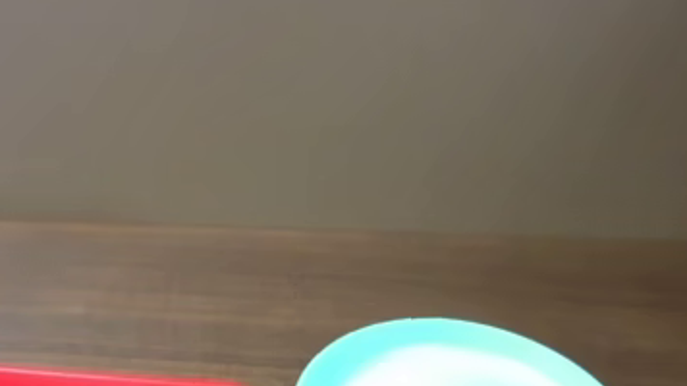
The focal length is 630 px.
[request] Could you tell me how far apart the spot at <195, 130> and the spot at <608, 369> really are (cm)? Return JSON.
[reply] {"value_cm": 41.8}
[request] Say the depth of the spot at <657, 10>. Use cm. Return JSON.
[reply] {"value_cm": 55.6}
[request] Tell me the distance from the camera to the spot at <145, 203>. Use cm. Return JSON.
[reply] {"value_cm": 64.5}
